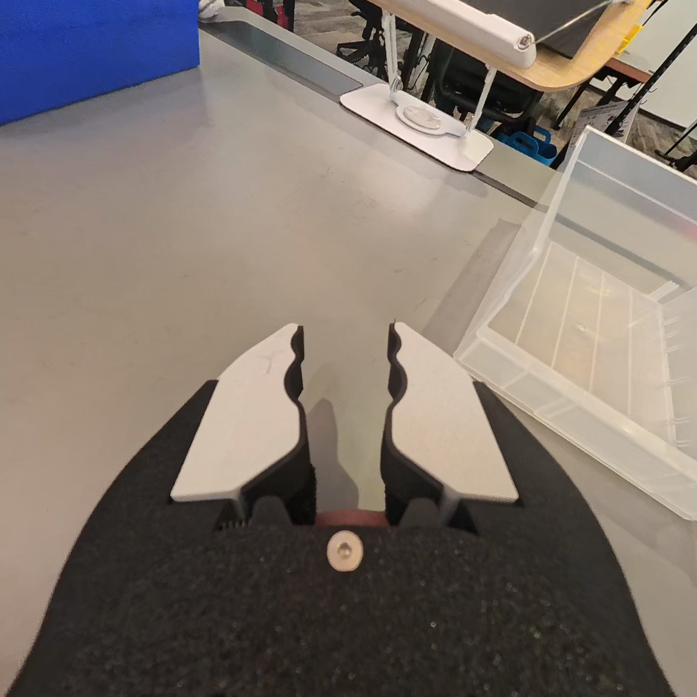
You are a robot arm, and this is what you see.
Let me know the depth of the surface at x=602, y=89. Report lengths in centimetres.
414.9cm
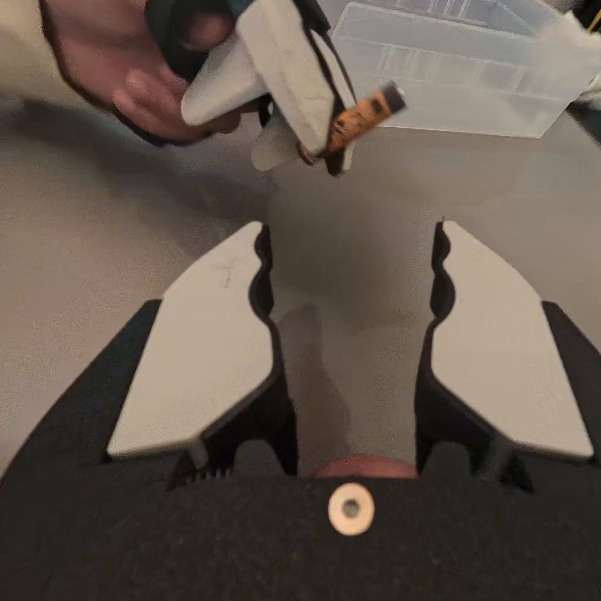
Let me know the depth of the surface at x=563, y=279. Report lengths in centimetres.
25.7cm
